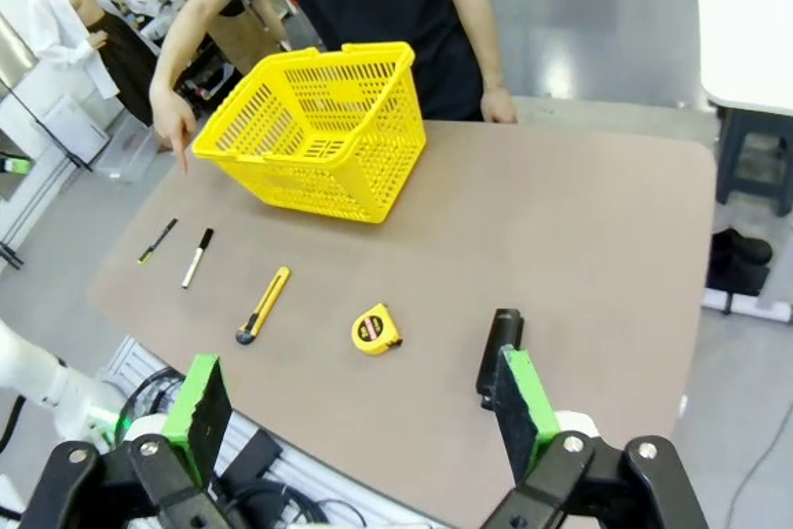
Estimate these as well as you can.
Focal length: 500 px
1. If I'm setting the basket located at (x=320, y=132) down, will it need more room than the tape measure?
yes
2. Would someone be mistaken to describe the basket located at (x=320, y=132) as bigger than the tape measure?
no
